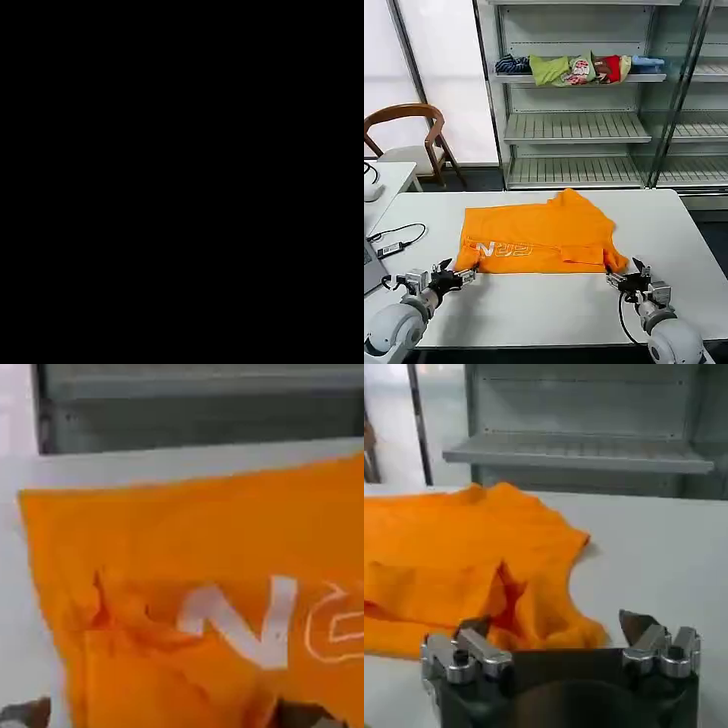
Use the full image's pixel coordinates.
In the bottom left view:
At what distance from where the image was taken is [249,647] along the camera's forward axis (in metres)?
0.29

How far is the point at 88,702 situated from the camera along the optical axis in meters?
0.24

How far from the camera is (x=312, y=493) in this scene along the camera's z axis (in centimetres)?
46.5

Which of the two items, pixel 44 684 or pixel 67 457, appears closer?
pixel 44 684

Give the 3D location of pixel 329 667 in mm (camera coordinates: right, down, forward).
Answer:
(74, 62, 279)

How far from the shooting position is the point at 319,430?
1584mm

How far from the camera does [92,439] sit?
1.43m

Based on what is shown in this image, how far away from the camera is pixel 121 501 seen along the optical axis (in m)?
0.43

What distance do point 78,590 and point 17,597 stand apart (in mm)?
38

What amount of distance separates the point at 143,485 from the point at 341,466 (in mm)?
186

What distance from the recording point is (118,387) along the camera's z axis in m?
1.05

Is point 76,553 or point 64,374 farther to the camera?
point 64,374

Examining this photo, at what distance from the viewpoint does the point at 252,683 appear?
0.861 ft

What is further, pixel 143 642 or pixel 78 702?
pixel 143 642

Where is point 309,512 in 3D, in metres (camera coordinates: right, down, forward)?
(0.098, -0.025, 0.435)

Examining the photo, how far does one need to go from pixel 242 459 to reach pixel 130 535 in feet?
0.63

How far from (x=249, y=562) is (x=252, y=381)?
2.720ft
